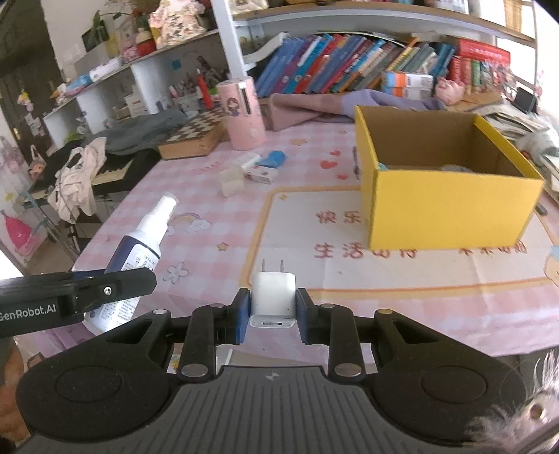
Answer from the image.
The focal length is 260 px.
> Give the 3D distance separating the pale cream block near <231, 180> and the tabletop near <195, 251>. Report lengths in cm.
I'd say 14.2 centimetres.
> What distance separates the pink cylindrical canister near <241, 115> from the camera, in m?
About 0.520 metres.
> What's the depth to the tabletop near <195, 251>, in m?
Estimated at 0.371 metres.
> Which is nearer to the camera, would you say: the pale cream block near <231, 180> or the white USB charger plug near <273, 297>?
The white USB charger plug, by the look of it.
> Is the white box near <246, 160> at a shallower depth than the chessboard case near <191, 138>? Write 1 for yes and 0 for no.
1
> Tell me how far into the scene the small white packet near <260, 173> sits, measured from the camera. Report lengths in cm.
That's 46.4 centimetres.
